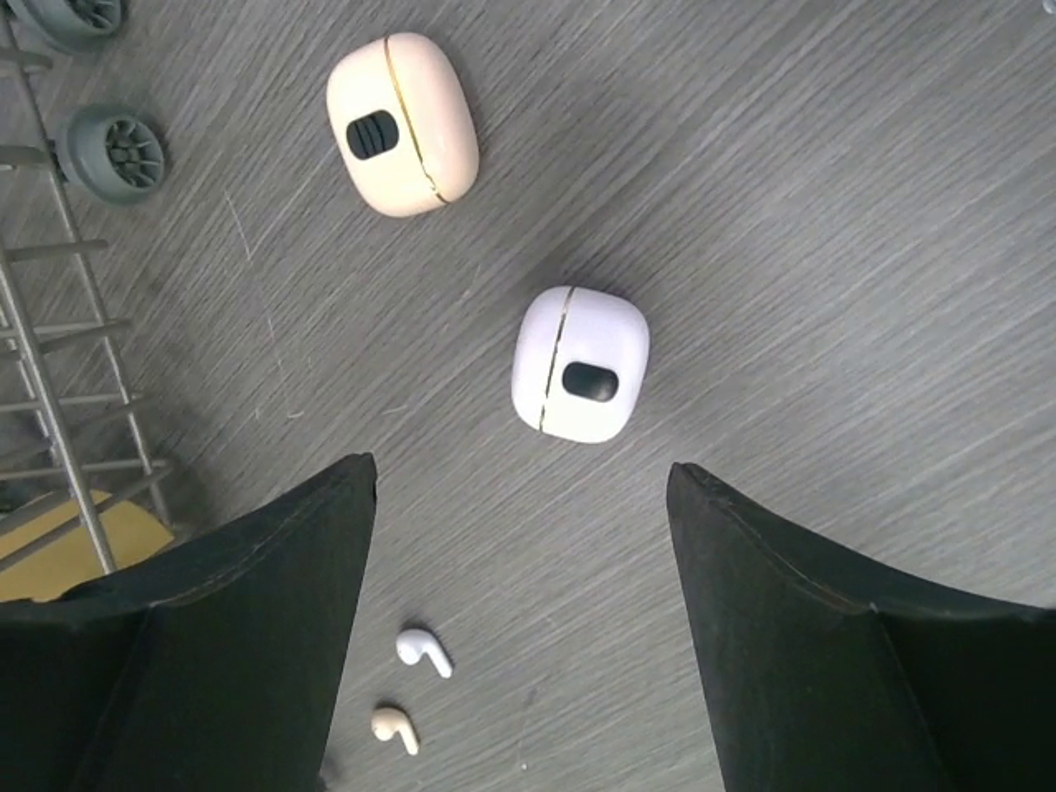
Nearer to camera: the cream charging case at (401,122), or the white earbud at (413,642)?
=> cream charging case
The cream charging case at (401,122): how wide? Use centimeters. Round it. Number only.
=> 4
